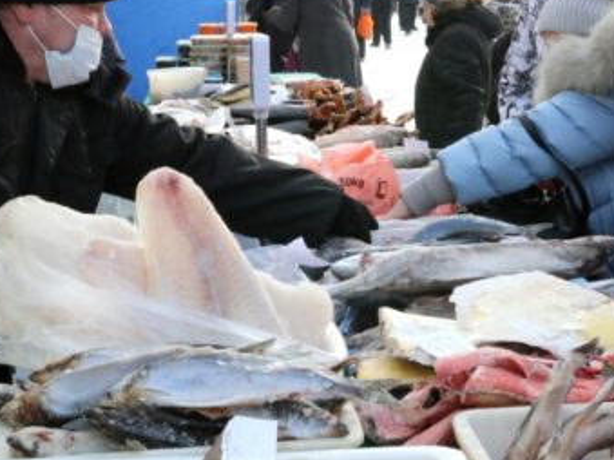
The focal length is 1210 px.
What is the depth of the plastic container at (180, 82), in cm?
656.2
